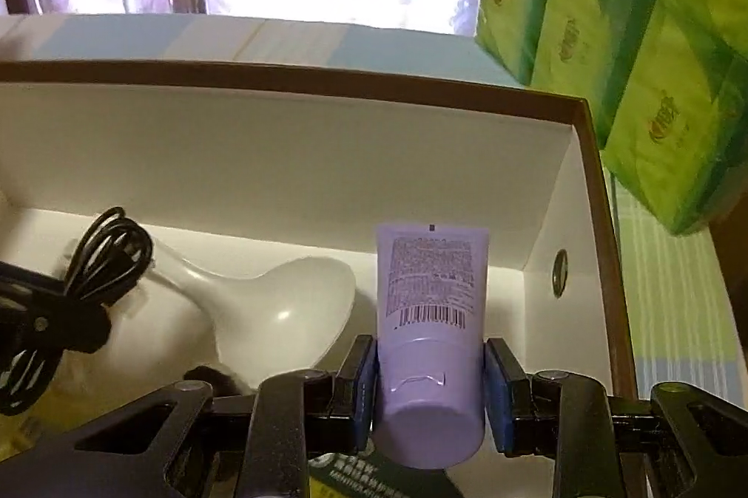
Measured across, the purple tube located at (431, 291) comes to 0.025 meters.
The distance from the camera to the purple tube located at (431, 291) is 0.140 meters.
